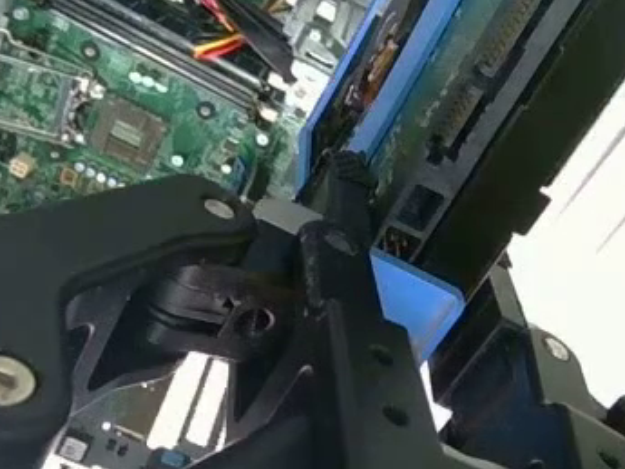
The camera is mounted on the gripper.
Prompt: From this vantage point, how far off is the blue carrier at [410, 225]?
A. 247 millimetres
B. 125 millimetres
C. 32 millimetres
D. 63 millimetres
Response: B

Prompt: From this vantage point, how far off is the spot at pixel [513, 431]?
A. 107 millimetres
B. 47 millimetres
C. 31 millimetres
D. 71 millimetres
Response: A

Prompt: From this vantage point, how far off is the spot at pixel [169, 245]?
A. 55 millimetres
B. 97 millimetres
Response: B

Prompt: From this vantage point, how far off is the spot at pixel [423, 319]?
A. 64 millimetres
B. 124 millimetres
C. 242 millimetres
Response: B

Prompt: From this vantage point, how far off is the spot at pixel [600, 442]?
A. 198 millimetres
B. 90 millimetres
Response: B

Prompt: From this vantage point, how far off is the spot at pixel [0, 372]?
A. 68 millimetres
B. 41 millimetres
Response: A

